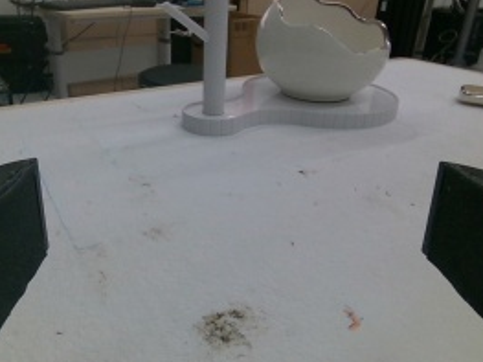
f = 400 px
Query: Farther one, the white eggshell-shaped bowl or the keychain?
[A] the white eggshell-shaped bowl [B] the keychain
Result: [B] the keychain
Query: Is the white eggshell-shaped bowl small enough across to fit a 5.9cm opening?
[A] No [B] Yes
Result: [A] No
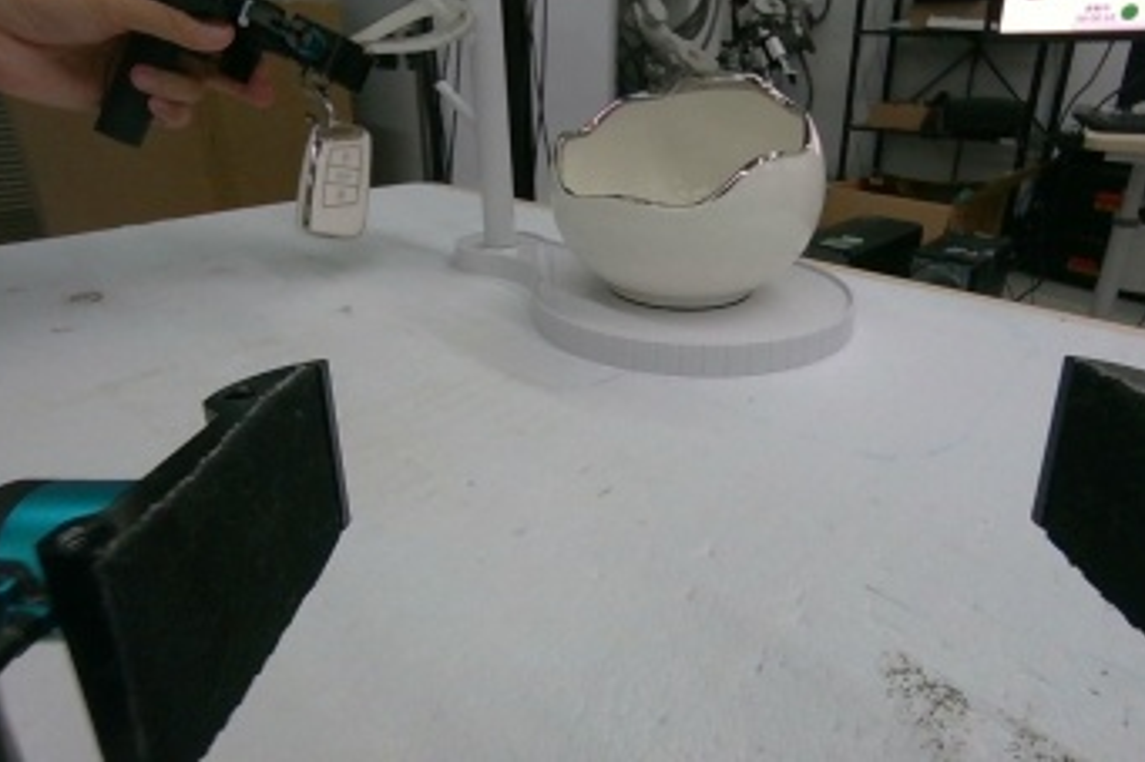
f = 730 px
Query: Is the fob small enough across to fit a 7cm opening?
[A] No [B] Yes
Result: [B] Yes
